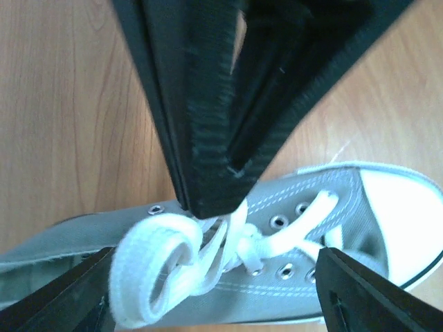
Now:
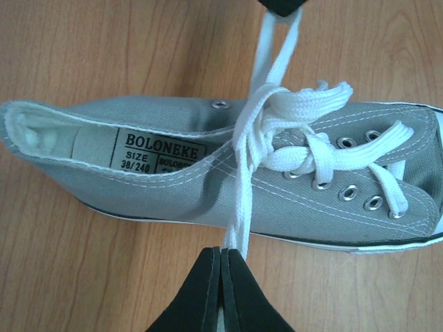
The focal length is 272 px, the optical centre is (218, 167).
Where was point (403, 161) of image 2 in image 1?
[338, 227]
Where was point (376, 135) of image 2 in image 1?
[305, 208]
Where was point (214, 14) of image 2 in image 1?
[150, 116]
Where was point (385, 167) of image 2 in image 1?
[322, 237]
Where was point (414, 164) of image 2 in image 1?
[350, 227]
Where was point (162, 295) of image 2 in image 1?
out of view
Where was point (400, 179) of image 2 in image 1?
[337, 246]
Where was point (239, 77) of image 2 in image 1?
hidden
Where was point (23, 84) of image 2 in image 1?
out of view
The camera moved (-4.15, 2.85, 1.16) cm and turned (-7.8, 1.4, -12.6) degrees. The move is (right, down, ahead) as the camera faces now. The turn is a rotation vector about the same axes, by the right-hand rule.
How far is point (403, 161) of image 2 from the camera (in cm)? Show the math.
Same point in image 1: (338, 227)
Lens distortion: small
With the camera's turn undone = (338, 227) rotated by (7.8, -1.4, 12.6) degrees = (316, 212)
Disparity in x = 316 - 403 = -87 px
Pixels from centre = 316 - 218 = 98 px
Depth = (focal length × move right - pixels from centre × move ahead) / disparity = (272 × (-4.15) - 98 × 1.16) / (-87) = (-1128.8 - 113.68) / (-87) = -1242.48 / (-87) = 14.3 cm
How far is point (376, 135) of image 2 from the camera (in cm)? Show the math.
Same point in image 1: (305, 208)
Lens distortion: small
With the camera's turn undone = (305, 208) rotated by (7.8, -1.4, 12.6) degrees = (290, 188)
Disparity in x = 290 - 376 = -86 px
Pixels from centre = 290 - 218 = 72 px
Depth = (focal length × move right - pixels from centre × move ahead) / disparity = (272 × (-4.15) - 72 × 1.16) / (-86) = (-1128.8 - 83.52) / (-86) = -1212.32 / (-86) = 14.1 cm
